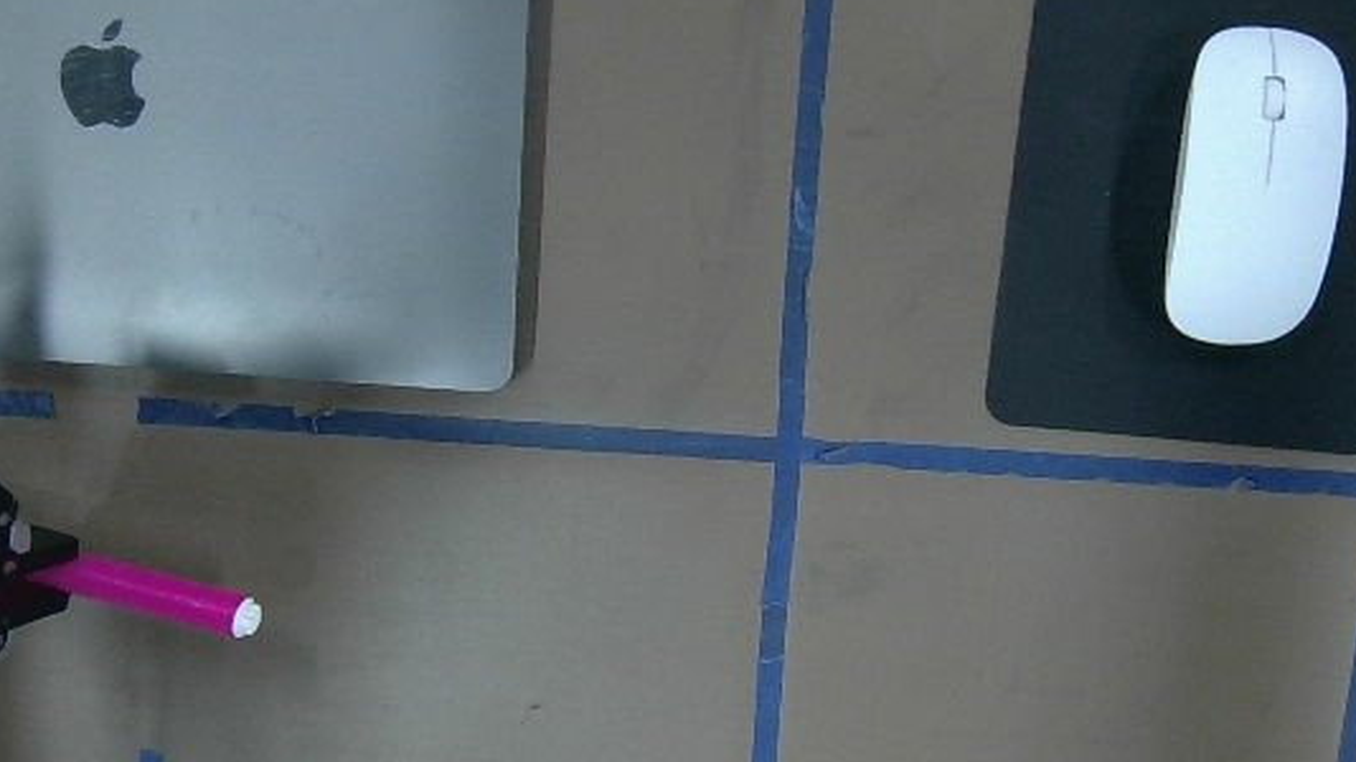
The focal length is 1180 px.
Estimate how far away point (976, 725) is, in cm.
47.7
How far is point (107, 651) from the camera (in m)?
0.469
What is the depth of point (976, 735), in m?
0.478
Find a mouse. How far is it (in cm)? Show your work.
Pixel: (1255, 186)
Opposite edges: (1238, 346), (1279, 29)
Size in the image = √((1279 − 1238)² + (346 − 29)²) = 320 px
True size ≈ 11.3 cm
Distance = focal length × true size / size in the image = 1180 × 11.3 / 320 = 41.7 cm
